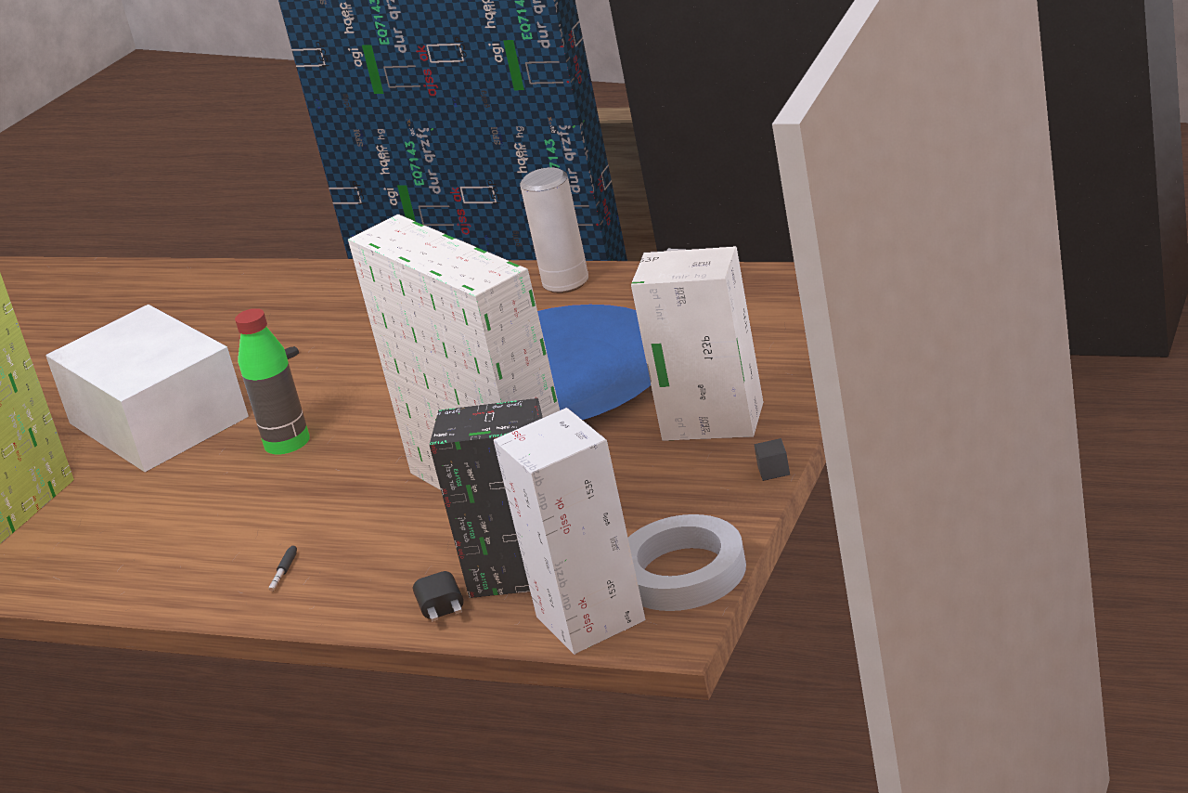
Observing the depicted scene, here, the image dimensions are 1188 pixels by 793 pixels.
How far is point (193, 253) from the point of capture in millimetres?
4578

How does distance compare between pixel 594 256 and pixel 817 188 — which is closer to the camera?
pixel 817 188

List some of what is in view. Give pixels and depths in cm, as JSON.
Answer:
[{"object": "box", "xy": [698, 344], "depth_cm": 216.3}, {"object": "charger", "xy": [438, 595], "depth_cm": 203.2}]

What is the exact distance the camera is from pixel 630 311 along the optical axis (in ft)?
8.023

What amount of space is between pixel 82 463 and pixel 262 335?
273mm

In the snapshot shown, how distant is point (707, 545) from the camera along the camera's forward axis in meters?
2.051

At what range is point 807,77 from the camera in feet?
5.394

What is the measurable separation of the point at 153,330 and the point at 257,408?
201 millimetres

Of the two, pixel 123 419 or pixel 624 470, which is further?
pixel 123 419

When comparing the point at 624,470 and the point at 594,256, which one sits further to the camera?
the point at 594,256

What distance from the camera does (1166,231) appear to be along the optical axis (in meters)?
3.489

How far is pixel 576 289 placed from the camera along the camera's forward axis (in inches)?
100.12

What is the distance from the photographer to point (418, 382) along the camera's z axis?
215.6 centimetres

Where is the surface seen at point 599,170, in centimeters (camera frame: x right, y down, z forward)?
(0.8, -36.6, 368.4)

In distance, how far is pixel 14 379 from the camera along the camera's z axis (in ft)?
7.518

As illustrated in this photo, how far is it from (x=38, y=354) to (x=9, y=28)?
114.74 inches

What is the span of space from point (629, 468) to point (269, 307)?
63.5 centimetres

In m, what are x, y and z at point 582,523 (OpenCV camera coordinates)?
(-0.010, 0.106, 1.906)
